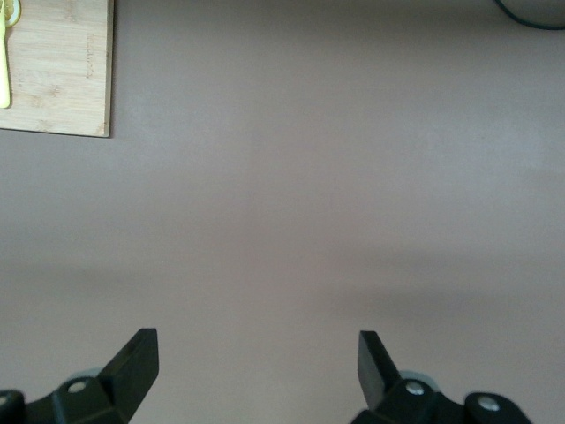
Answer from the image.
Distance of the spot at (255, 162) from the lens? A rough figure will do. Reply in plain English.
Estimated at 57cm.

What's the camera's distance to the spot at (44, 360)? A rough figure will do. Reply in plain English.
I'd estimate 61cm.

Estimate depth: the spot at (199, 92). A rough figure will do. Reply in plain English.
Close to 55cm.

